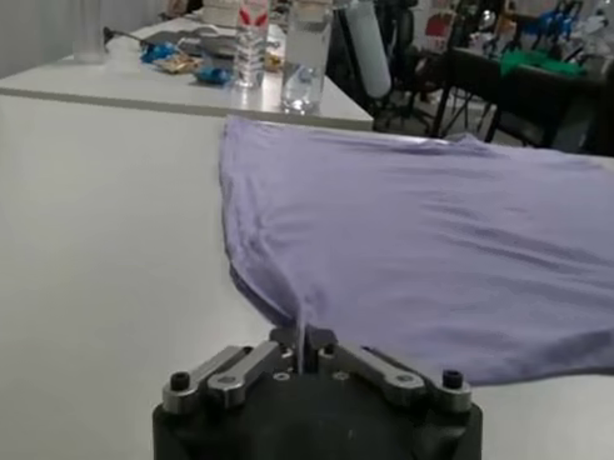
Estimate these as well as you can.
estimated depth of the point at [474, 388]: 21.4 cm
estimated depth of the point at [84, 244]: 26.9 cm
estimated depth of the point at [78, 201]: 31.8 cm
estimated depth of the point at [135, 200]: 33.4 cm
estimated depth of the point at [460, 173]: 50.8 cm
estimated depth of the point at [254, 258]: 28.1 cm
